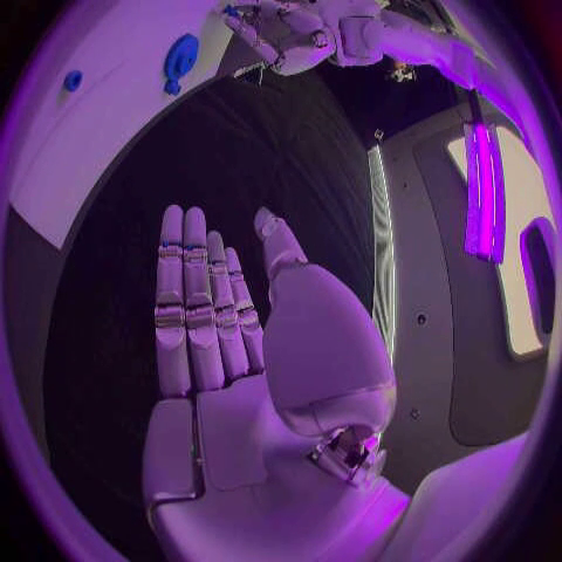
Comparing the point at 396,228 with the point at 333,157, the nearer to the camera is the point at 333,157.
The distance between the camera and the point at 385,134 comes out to 167 centimeters.
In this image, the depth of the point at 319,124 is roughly 108 centimeters.
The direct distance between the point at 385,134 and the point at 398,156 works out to 45 centimeters.
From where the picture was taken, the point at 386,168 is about 169 centimeters away.
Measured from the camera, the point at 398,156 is 153 centimeters away.
